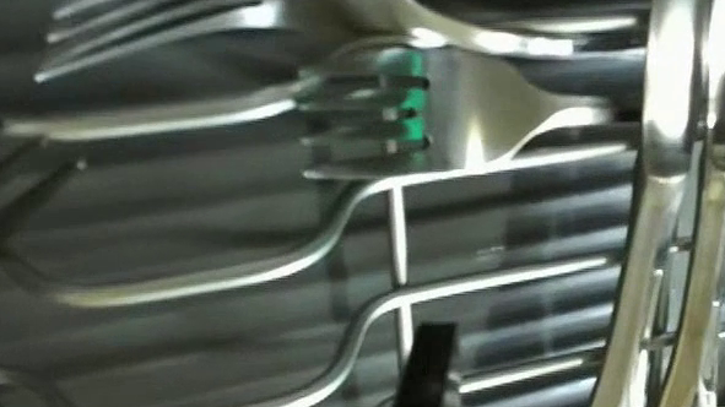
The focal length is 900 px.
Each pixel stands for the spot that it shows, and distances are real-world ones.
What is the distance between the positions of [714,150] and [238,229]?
11.5 cm

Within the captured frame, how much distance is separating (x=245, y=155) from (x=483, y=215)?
6.1 centimetres

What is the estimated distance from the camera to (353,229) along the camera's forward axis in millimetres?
222

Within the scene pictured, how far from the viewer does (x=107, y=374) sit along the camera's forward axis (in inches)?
8.79

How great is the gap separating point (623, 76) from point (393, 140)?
0.192 ft

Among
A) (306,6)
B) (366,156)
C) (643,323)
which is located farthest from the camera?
(643,323)

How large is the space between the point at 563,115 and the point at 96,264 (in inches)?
4.29

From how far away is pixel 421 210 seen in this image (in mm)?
222

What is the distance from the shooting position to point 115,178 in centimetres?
20.3

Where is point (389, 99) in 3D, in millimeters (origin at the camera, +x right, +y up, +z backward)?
(6, 22, -195)

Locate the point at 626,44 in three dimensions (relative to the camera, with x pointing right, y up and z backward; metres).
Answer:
(0.061, 0.037, -0.204)

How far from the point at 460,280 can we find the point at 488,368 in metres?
0.03

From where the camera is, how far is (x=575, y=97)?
20.3 centimetres

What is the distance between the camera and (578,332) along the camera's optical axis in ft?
0.84

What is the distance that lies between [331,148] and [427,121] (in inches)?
0.94

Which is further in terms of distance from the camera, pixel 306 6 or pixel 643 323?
pixel 643 323

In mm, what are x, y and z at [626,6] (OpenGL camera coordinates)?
(62, 47, -209)

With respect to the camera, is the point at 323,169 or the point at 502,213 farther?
the point at 502,213

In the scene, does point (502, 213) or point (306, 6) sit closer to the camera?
point (306, 6)

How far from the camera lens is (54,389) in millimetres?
220

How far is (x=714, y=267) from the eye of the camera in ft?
0.74

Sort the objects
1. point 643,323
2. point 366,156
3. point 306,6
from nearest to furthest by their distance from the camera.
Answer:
point 306,6 < point 366,156 < point 643,323

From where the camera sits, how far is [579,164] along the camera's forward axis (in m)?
0.23
